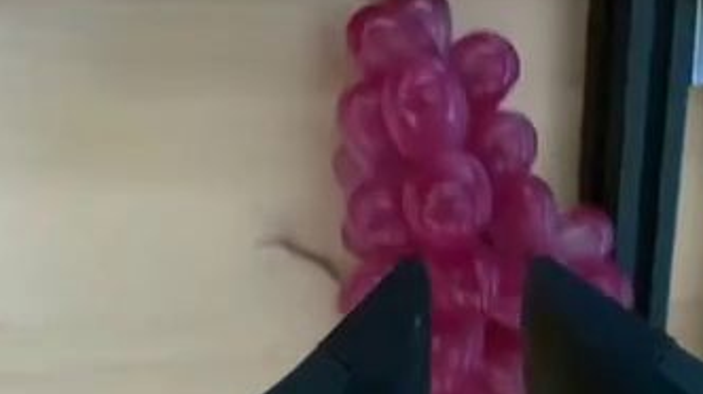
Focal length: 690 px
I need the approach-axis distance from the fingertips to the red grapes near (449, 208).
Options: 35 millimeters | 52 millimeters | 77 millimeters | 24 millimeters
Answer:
35 millimeters
